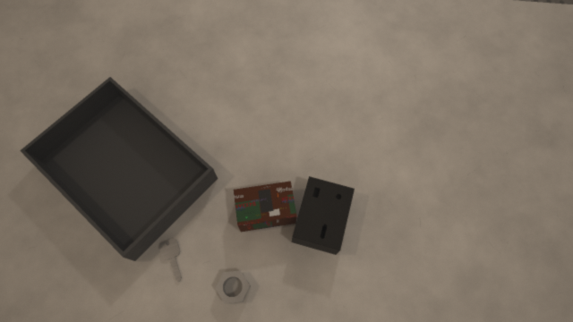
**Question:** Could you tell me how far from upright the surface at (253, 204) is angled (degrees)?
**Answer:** 90

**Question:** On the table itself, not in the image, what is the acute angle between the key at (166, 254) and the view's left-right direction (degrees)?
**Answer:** 68

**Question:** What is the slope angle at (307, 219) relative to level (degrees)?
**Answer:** 0

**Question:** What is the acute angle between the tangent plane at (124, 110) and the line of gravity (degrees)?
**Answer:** 90

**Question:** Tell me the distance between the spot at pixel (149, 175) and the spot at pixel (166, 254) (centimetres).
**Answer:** 9.9

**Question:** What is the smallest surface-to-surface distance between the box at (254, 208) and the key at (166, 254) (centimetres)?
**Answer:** 7.1

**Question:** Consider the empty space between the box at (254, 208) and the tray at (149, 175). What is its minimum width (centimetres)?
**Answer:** 3.4

